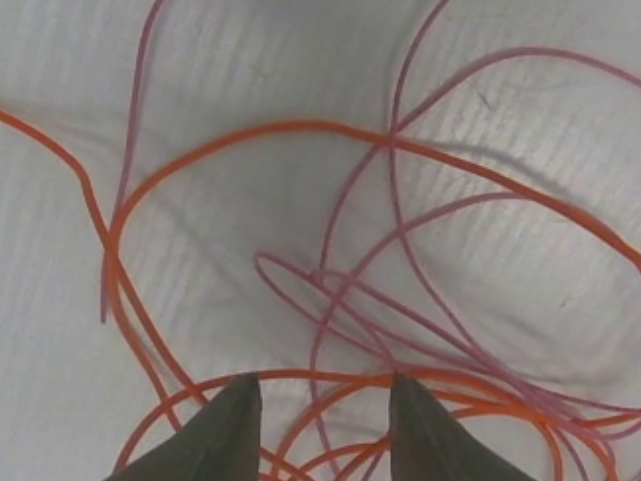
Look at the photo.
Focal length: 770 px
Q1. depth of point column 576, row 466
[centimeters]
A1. 18.3cm

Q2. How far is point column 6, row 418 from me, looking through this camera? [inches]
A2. 7.1in

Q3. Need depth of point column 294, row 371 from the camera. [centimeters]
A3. 17.7cm

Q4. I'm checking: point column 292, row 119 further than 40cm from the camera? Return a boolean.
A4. False

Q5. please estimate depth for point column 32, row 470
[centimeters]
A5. 18.4cm

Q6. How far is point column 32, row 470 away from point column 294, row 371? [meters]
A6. 0.070m

